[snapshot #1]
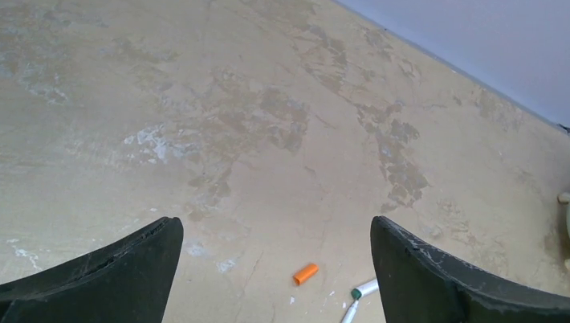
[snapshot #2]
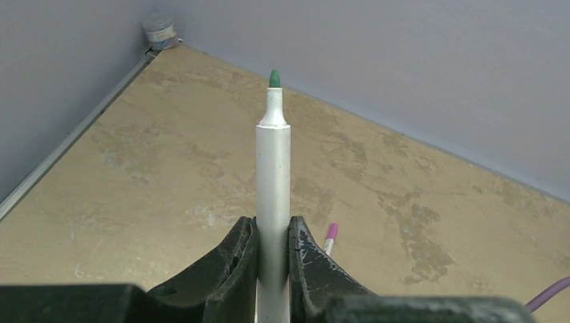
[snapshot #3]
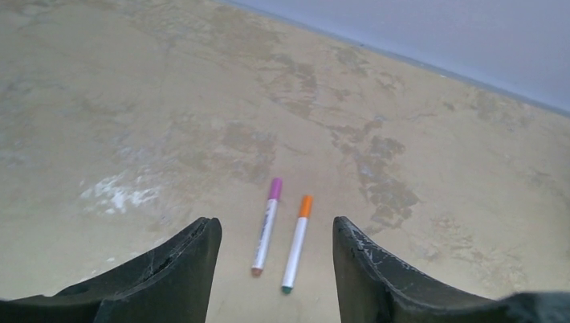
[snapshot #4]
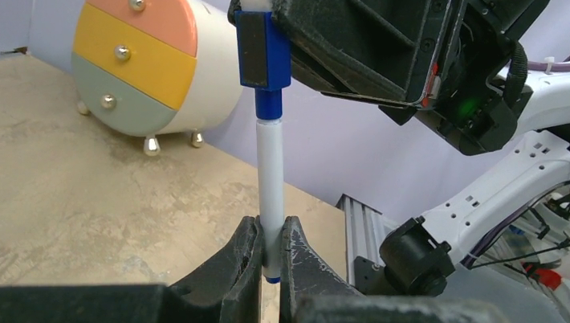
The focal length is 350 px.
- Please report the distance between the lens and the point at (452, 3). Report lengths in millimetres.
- 154 mm
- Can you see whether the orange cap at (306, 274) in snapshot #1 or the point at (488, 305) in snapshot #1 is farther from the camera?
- the orange cap at (306, 274) in snapshot #1
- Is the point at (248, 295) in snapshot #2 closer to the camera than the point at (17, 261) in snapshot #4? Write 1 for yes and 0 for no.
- 1
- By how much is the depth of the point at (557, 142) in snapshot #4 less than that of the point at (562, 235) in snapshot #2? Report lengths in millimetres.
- 296 mm
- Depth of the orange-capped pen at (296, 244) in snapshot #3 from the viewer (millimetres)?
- 421 mm
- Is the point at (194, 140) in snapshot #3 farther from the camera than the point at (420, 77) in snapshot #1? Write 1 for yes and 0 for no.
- 0
